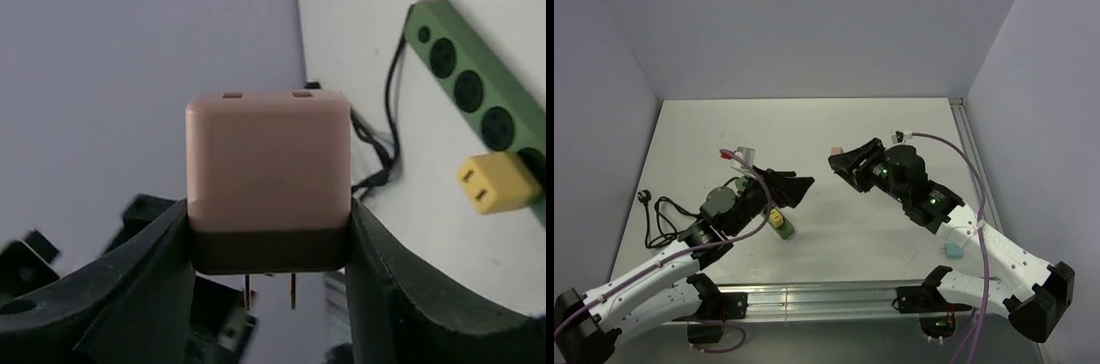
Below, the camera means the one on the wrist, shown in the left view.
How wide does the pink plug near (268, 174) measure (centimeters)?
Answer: I'd say 4.0cm.
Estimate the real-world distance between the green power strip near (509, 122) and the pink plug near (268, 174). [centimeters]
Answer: That's roughly 32.6cm.
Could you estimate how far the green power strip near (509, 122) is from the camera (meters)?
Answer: About 0.397m from the camera.
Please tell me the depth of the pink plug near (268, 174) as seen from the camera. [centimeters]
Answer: It's about 12.5cm away.
